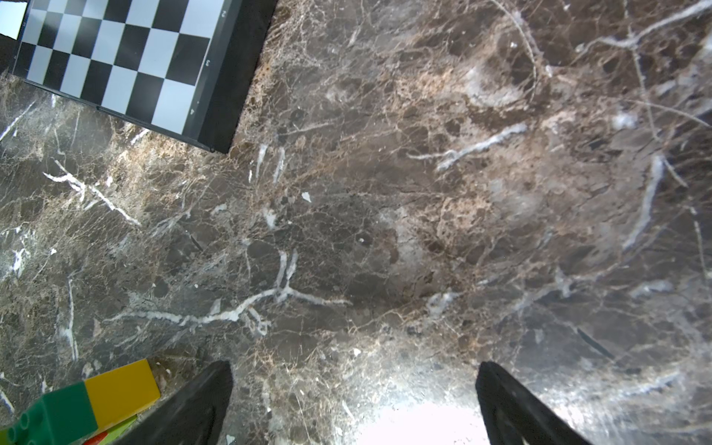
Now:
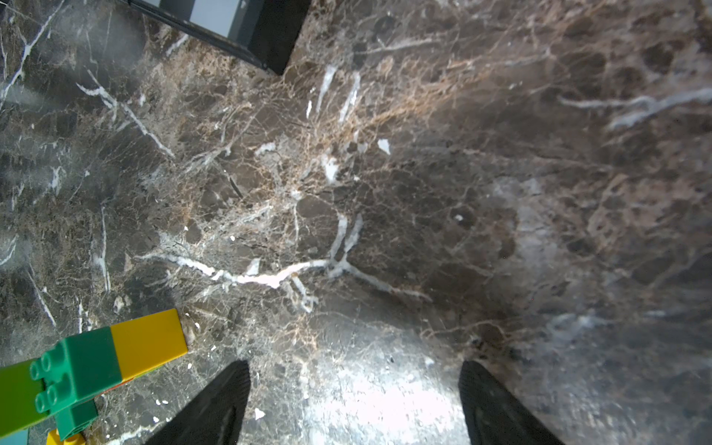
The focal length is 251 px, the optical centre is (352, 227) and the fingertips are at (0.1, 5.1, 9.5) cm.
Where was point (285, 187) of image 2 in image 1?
[237, 236]
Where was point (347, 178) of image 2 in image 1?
[283, 223]
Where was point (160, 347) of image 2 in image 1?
[133, 394]
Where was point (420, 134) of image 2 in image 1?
[329, 185]
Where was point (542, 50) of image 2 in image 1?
[393, 127]
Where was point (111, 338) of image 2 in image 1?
[85, 391]
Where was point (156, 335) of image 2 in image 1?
[130, 383]
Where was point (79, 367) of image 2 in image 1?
[58, 421]
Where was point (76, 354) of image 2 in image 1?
[54, 409]
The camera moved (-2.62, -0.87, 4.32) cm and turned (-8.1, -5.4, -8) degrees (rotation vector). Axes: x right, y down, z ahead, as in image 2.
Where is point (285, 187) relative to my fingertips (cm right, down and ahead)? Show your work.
In image 1: (237, 236)
Lens distortion: small
Corrected for the turn = (237, 236) rotated by (8.1, 5.4, 8) degrees = (266, 187)
Shift in x = 266 - 285 = -19 px
Pixels from centre = 266 - 352 = -86 px
Depth = (focal length × move right - pixels from centre × move ahead) / shift = (251 × (-2.62) - (-86) × 4.32) / (-19) = (-657.62 - (-371.52)) / (-19) = -286.1 / (-19) = 15.1 cm
Right of the camera = (x - centre x) × depth / focal length = (285 - 352) × 15.1 / 251 = -4.0 cm
Down from the camera = (y - centre y) × depth / focal length = (187 - 227) × 15.1 / 251 = -2.4 cm
Offset = (right, down, depth) - fingertips = (-4.0, -2.4, 15.1) - (0.1, 5.1, 9.5) = (-4.1, -7.5, 5.6) cm
Would the fingertips close on that exact spot? no
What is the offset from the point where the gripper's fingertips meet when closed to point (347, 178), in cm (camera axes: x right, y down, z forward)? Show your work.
In image 1: (283, 223)
Lens distortion: small
Corrected for the turn = (283, 223) rotated by (8.1, 5.4, 8) degrees = (311, 180)
Shift in x = 311 - 347 = -36 px
Pixels from centre = 311 - 352 = -41 px
Depth = (focal length × move right - pixels from centre × move ahead) / shift = (251 × (-2.62) - (-41) × 4.32) / (-36) = (-657.62 - (-177.12)) / (-36) = -480.5 / (-36) = 13.3 cm
Right of the camera ≈ -0.3 cm
Down from the camera ≈ -2.4 cm
Offset = (right, down, depth) - fingertips = (-0.3, -2.4, 13.3) - (0.1, 5.1, 9.5) = (-0.4, -7.5, 3.8) cm
Would the fingertips close on that exact spot? no
